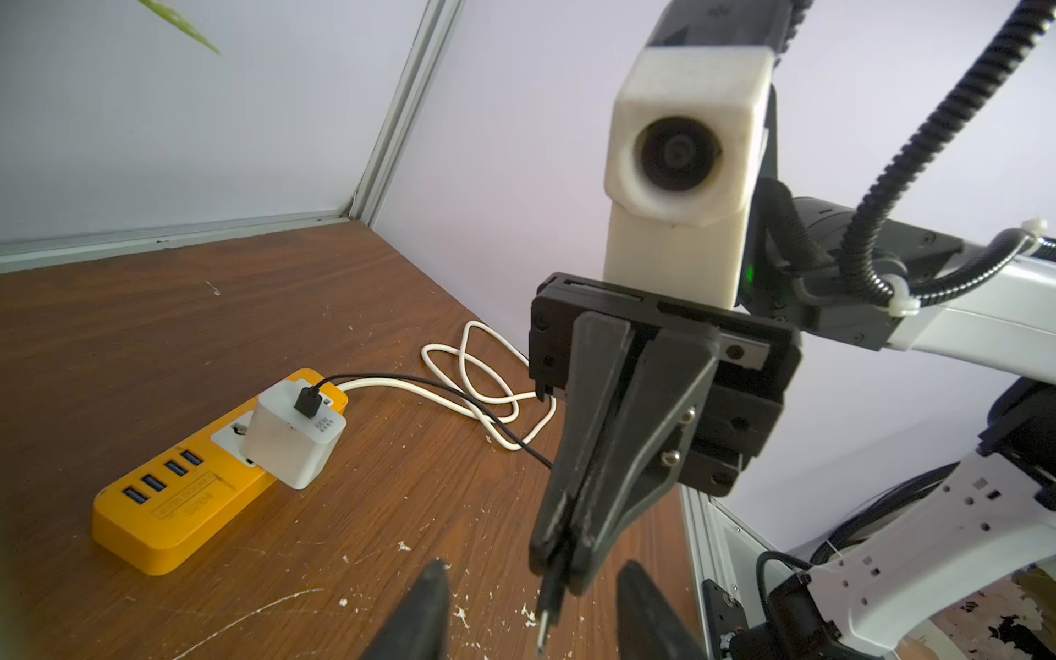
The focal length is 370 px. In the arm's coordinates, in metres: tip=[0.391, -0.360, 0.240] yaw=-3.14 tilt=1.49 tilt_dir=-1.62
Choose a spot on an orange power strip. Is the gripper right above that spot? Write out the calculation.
Orange power strip: pixel (165, 513)
Where the gripper would land: (529, 569)
Error right in the picture ≈ -0.129 m
Error up in the picture ≈ 0.078 m
Picture right, in the arm's axes = (cos(yaw), sin(yaw)) = (cos(-3.14), sin(-3.14)) = (-1.000, -0.002)
Picture up, in the arm's axes = (-sin(yaw), cos(yaw)) = (0.002, -1.000)
Move = error right × picture right + error up × picture up = -0.129 × (-1.000, -0.002) + 0.078 × (0.002, -1.000) = (0.129, -0.078) m
Target = tip + move = (0.391, -0.360) + (0.129, -0.078) = (0.520, -0.438) m
Length of the move = √(0.129² + (-0.078)²) = 0.151 m
Lined up (within 0.02 m)? 0.151 ≥ 0.02, so no
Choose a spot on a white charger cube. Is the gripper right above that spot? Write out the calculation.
White charger cube: pixel (291, 440)
Where the gripper would land: (529, 569)
Error right in the picture ≈ -0.090 m
Error up in the picture ≈ 0.120 m
Picture right, in the arm's axes = (cos(yaw), sin(yaw)) = (cos(-3.14), sin(-3.14)) = (-1.000, -0.002)
Picture up, in the arm's axes = (-sin(yaw), cos(yaw)) = (0.002, -1.000)
Move = error right × picture right + error up × picture up = -0.090 × (-1.000, -0.002) + 0.120 × (0.002, -1.000) = (0.090, -0.120) m
Target = tip + move = (0.391, -0.360) + (0.090, -0.120) = (0.481, -0.480) m
Length of the move = √(0.090² + (-0.120)²) = 0.150 m
Lined up (within 0.02 m)? 0.150 ≥ 0.02, so no
